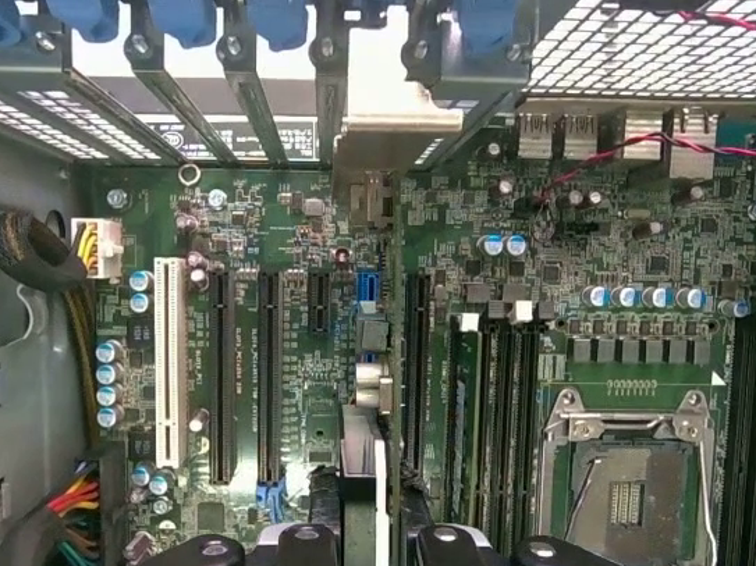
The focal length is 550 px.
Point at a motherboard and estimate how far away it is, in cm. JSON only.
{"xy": [558, 333], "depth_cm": 23.4}
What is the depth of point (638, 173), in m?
0.217
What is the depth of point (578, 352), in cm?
22.8
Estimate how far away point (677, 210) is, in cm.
23.1
